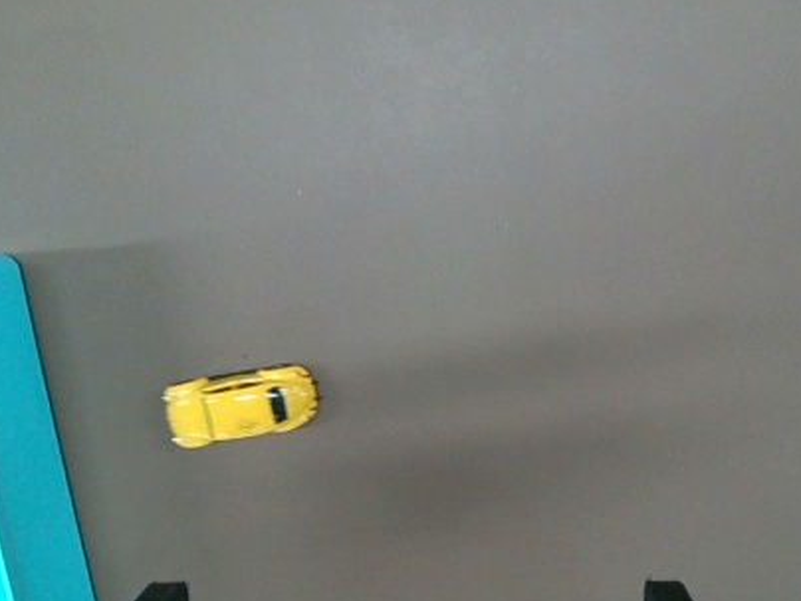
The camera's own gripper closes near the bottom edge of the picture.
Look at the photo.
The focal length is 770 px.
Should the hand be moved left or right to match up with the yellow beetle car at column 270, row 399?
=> left
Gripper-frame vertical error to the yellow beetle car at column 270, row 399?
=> 0.036 meters down
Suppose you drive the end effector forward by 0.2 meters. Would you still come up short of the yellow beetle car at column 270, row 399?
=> yes
